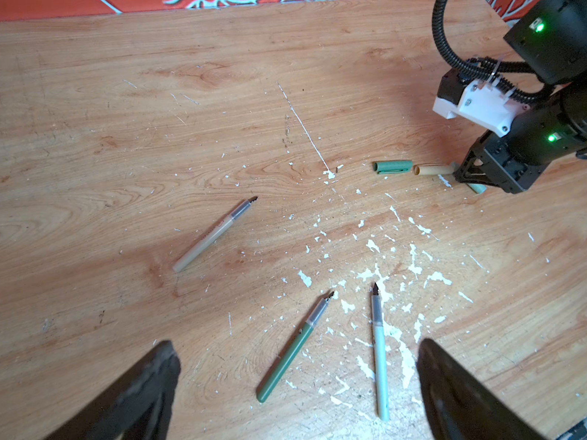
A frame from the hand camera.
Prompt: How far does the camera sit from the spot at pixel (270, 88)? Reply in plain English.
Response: About 0.39 meters.

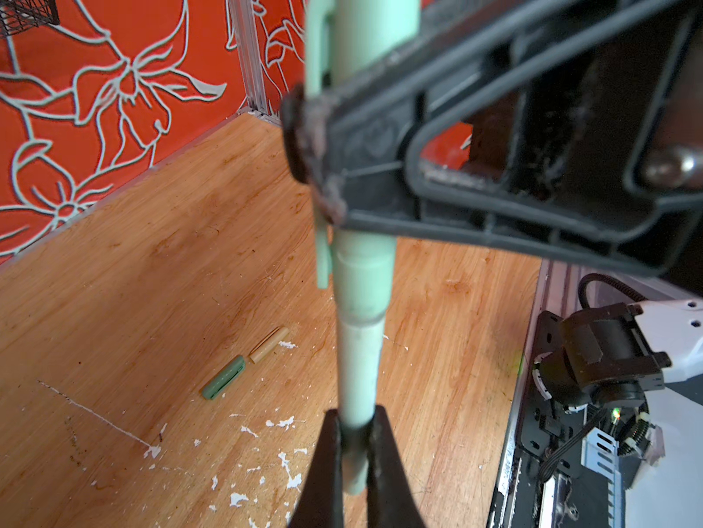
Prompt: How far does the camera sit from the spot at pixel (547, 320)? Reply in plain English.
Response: About 0.46 meters.

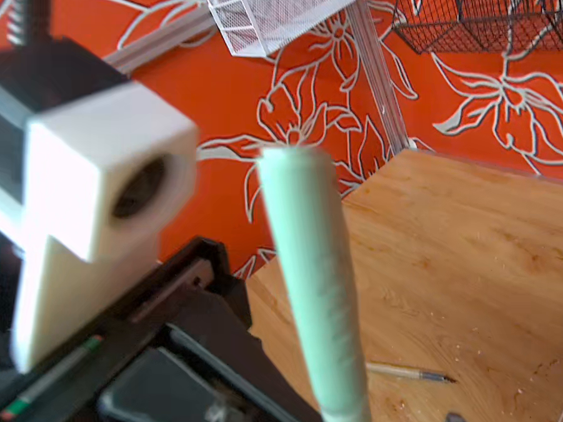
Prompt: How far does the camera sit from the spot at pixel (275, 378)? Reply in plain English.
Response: About 0.14 meters.

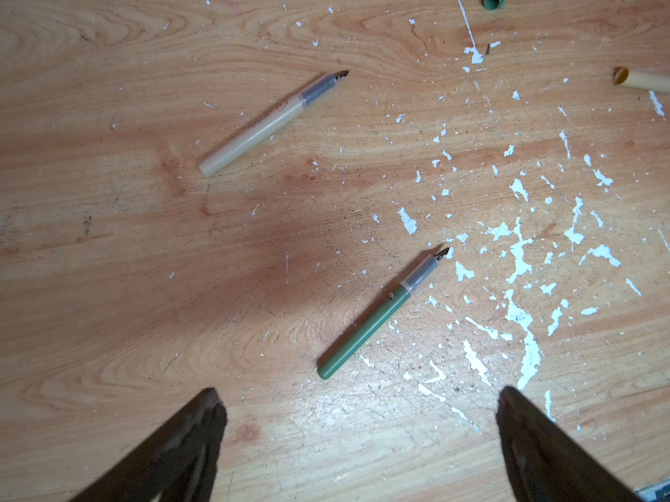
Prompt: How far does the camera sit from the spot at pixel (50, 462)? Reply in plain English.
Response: About 0.19 meters.

